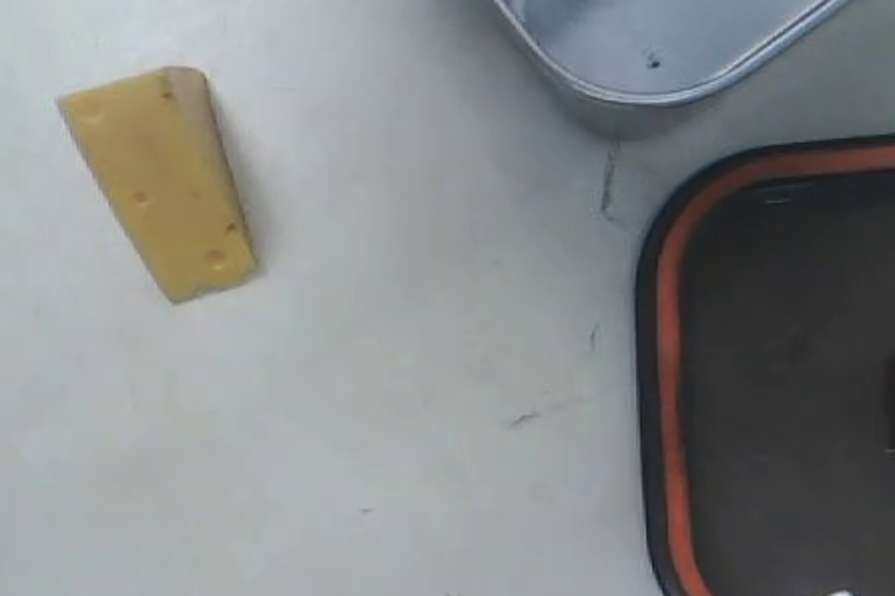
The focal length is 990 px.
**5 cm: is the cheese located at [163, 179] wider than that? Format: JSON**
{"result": false}

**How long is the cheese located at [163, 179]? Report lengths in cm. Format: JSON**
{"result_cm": 6.9}

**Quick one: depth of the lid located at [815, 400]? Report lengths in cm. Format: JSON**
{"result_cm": 29.4}

